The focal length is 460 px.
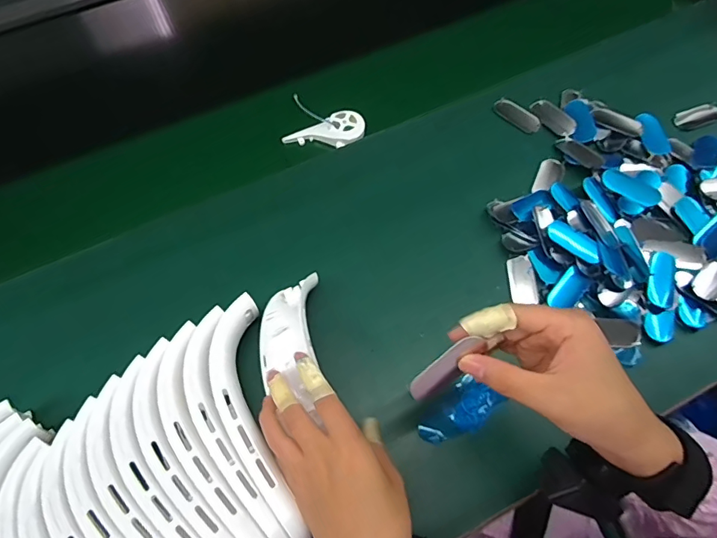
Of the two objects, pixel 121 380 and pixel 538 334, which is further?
pixel 121 380

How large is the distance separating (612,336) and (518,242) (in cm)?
12.0

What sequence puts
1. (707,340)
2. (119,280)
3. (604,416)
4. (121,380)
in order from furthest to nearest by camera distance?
(119,280) → (707,340) → (121,380) → (604,416)

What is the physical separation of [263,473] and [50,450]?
0.168 meters

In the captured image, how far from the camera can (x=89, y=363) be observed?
0.446 m

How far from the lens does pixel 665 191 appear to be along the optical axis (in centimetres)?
47.6

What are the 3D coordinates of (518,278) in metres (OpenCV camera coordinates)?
(0.156, 0.009, 0.456)

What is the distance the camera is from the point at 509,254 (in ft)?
1.530

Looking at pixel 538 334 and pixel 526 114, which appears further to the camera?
pixel 526 114

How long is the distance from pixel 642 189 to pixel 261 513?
0.464 metres

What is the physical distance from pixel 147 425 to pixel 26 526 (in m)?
0.100

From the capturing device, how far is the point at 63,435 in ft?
1.176

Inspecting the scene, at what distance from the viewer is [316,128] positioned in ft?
1.758

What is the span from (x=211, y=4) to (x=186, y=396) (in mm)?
1846

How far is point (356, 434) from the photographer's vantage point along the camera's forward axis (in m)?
0.331

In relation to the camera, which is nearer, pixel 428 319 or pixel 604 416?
pixel 604 416

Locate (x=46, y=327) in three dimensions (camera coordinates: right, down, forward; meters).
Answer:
(-0.316, 0.059, 0.462)

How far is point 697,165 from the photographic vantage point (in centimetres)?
49.5

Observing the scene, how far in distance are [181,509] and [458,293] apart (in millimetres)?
303

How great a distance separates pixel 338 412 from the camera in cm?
33.7

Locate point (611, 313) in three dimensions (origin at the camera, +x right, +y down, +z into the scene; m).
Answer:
(0.232, 0.040, 0.431)

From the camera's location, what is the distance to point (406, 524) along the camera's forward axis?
0.310 m

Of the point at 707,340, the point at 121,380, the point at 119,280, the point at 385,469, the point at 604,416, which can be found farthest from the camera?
the point at 119,280
